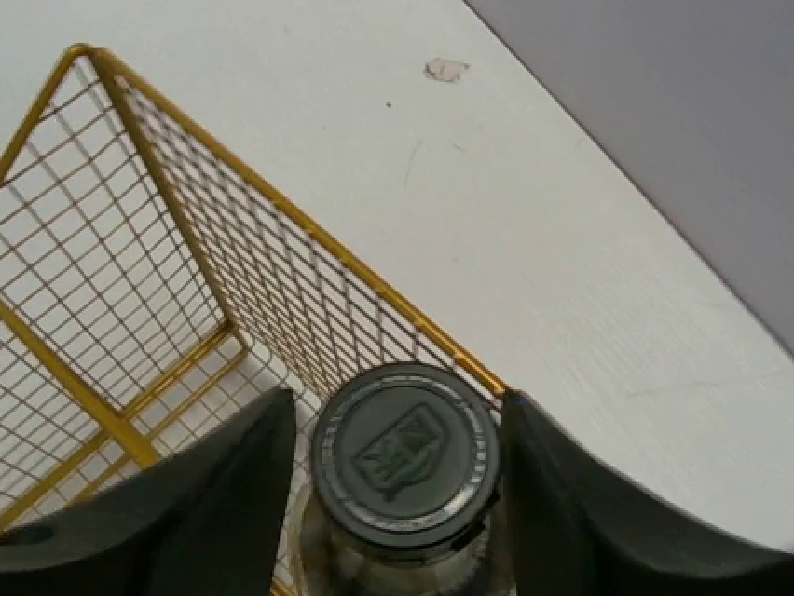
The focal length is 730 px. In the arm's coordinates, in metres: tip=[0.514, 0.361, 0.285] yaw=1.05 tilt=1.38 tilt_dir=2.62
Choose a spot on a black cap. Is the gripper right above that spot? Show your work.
Black cap: pixel (405, 453)
Spot straight below the gripper: (396, 406)
Offset right in the picture ≈ 0.002 m
Offset up in the picture ≈ -0.020 m
Picture right, in the arm's axes = (cos(yaw), sin(yaw)) = (cos(1.05), sin(1.05)) = (0.498, 0.867)
Picture up, in the arm's axes = (-sin(yaw), cos(yaw)) = (-0.867, 0.498)
Move = offset right * picture right + offset up * picture up = 0.002 * (0.498, 0.867) + (-0.020) * (-0.867, 0.498) = (0.018, -0.008) m
Goal = tip + move = (0.514, 0.361) + (0.018, -0.008) = (0.532, 0.353) m
Distance to move = sqrt(0.018^2 + (-0.008)^2) = 0.01970 m
Lined up (within 0.02 m)? 0.01970 < 0.02, so yes
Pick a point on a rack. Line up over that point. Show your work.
Rack: pixel (157, 161)
Spot straight below the gripper: (396, 406)
Offset right in the picture ≈ -0.094 m
Offset up in the picture ≈ 0.126 m
Picture right, in the arm's axes = (cos(yaw), sin(yaw)) = (cos(1.05), sin(1.05)) = (0.498, 0.867)
Picture up, in the arm's axes = (-sin(yaw), cos(yaw)) = (-0.867, 0.498)
Move = offset right * picture right + offset up * picture up = -0.094 * (0.498, 0.867) + 0.126 * (-0.867, 0.498) = (-0.156, -0.019) m
Goal = tip + move = (0.514, 0.361) + (-0.156, -0.019) = (0.358, 0.342) m
Distance to move = sqrt((-0.156)^2 + (-0.019)^2) = 0.157 m
Lined up already (within 0.02 m)? 0.157 >= 0.02, so no
